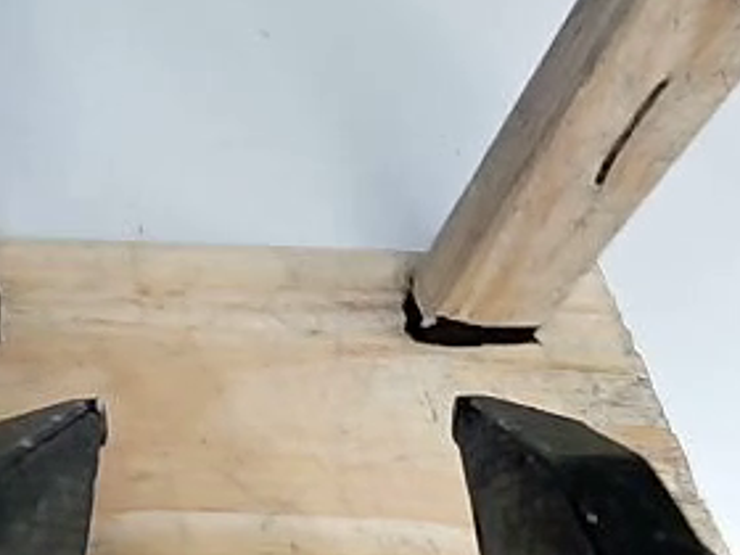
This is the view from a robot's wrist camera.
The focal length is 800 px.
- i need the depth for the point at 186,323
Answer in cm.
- 20.5 cm.
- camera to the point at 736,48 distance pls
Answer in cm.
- 17.5 cm.
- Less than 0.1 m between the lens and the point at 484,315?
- No.
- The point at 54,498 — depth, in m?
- 0.078 m.
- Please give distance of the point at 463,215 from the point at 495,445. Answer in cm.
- 12.7 cm.
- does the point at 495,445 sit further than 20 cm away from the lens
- No.
